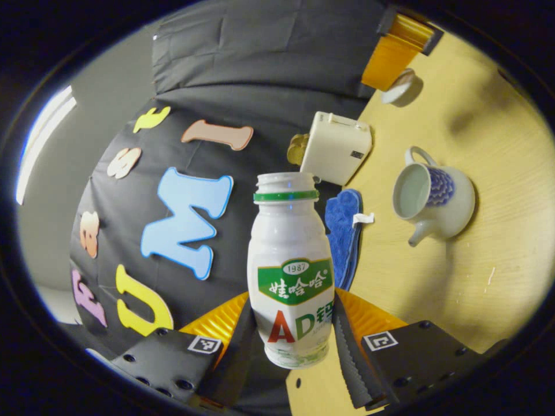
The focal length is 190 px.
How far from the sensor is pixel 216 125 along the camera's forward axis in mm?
700

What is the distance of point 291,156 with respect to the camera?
56.9cm

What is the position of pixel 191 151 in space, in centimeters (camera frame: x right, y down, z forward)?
(-35.0, -25.6, 65.5)

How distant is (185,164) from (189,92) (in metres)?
0.528

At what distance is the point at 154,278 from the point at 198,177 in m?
0.455

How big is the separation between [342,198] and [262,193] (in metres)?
0.433

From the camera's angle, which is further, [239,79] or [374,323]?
[239,79]

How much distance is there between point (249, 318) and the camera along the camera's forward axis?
0.097 meters

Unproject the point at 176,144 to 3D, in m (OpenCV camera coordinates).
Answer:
(-0.443, -0.312, 0.671)

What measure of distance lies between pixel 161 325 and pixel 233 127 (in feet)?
3.111

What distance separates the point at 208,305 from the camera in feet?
1.614

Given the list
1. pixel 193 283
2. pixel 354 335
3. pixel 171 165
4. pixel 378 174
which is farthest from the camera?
pixel 171 165

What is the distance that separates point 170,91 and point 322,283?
1.222m

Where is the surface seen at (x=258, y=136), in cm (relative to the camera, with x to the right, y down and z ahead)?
(-7.9, -31.5, 66.9)

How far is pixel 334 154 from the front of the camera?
0.457m

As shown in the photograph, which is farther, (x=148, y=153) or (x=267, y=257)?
(x=148, y=153)

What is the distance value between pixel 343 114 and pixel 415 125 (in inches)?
20.10

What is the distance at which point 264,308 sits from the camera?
0.099 metres

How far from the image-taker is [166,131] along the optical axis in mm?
700

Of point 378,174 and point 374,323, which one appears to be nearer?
point 374,323

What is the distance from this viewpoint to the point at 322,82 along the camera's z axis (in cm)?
53.9

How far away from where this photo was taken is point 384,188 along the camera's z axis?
349mm

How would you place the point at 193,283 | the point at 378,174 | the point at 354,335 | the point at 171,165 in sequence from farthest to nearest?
the point at 171,165 → the point at 193,283 → the point at 378,174 → the point at 354,335
